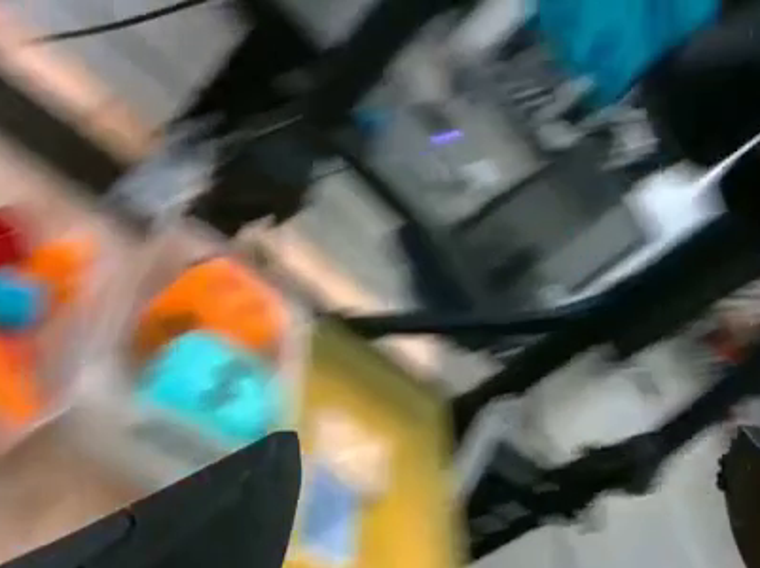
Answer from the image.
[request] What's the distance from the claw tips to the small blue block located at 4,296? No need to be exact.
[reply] about 40 cm
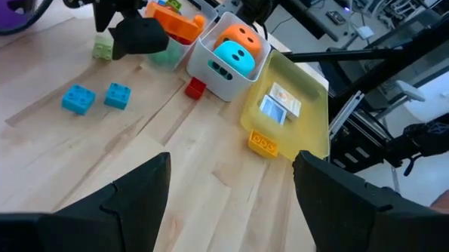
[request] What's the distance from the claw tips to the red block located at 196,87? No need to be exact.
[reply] about 37 cm
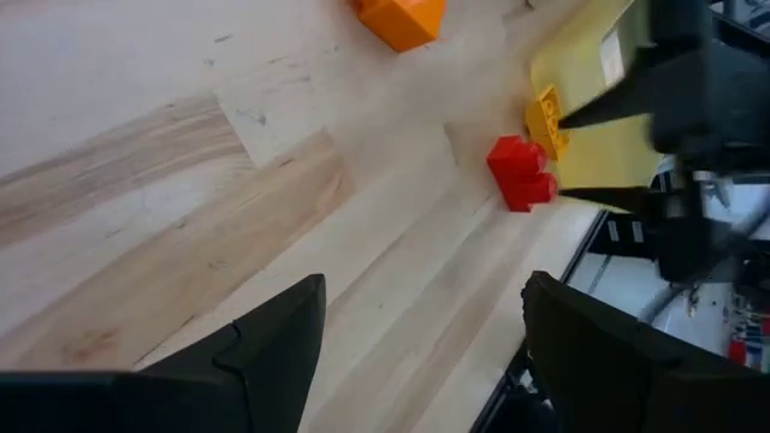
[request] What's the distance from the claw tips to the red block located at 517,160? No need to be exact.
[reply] about 24 cm
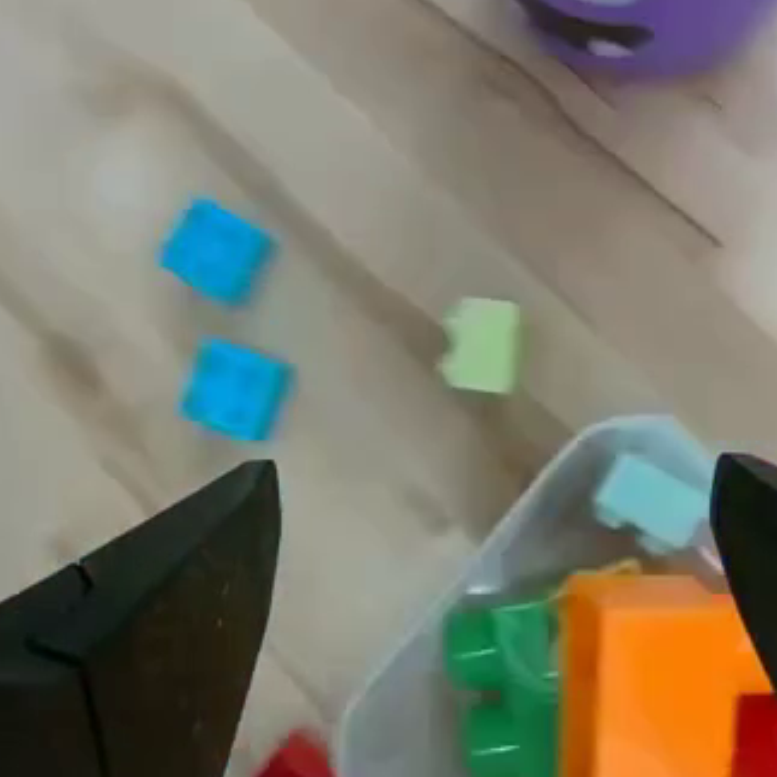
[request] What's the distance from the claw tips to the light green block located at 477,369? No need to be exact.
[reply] about 16 cm
